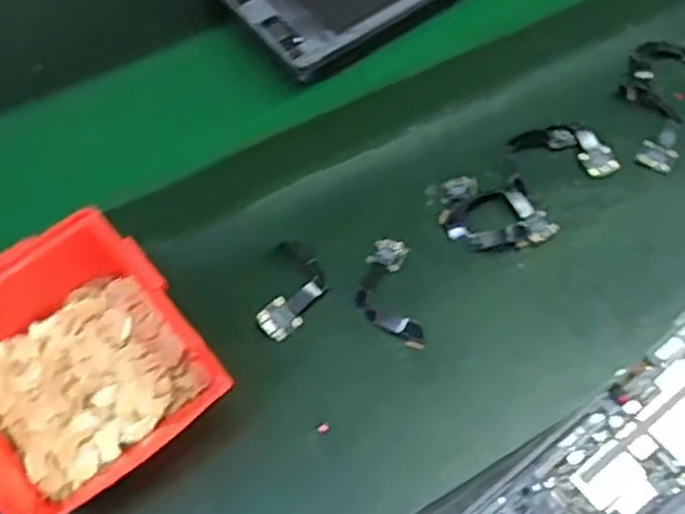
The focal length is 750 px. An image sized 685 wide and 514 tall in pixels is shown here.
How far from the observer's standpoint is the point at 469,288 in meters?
0.454

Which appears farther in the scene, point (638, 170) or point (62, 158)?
point (62, 158)

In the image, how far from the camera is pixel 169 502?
1.362 feet

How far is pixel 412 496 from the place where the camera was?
1.297 ft

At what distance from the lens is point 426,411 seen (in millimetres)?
417

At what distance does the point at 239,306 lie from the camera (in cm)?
46.2

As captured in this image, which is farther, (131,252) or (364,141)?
(364,141)

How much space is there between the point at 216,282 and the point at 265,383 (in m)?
0.073

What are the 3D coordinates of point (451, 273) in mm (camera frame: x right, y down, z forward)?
(69, 11, 460)

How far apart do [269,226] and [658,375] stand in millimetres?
258

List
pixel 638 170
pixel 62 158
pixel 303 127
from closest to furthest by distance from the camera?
pixel 638 170, pixel 303 127, pixel 62 158

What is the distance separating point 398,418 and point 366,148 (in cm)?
20.1

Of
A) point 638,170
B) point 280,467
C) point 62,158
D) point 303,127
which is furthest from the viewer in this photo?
point 62,158

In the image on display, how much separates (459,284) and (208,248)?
16.1 centimetres

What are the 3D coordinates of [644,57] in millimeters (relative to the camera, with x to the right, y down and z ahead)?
(219, -144, 528)

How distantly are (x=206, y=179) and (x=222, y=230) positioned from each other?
0.043 meters

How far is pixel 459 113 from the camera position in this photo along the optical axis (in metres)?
0.536

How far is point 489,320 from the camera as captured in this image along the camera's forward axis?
0.441m

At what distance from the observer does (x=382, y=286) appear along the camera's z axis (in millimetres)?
464

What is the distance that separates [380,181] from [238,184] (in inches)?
3.82

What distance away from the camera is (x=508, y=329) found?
1.432ft

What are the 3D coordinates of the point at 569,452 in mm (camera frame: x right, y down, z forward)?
(114, 97, 358)

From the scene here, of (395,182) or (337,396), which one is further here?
(395,182)
